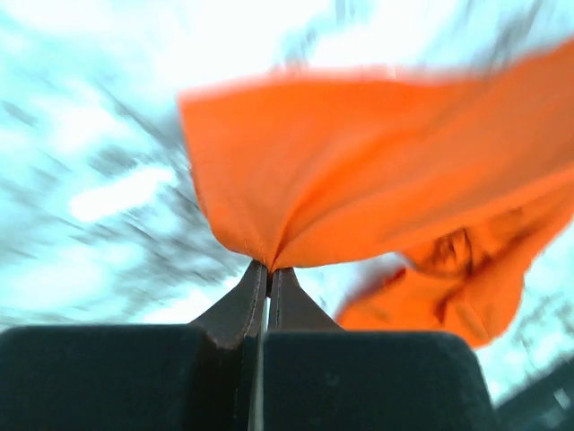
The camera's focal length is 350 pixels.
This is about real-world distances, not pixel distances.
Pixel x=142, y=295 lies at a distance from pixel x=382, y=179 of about twenty-four centimetres.
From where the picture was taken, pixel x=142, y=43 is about twenty-eight centimetres away.
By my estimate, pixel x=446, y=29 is thirty-five centimetres from the camera.
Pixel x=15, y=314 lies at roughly twenty-eight centimetres from the camera.
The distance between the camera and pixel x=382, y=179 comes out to thirty-two centimetres.
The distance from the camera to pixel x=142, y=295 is thirty centimetres.
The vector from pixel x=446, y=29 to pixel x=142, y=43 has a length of twenty-nine centimetres.
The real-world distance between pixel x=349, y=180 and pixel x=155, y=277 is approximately nineteen centimetres.
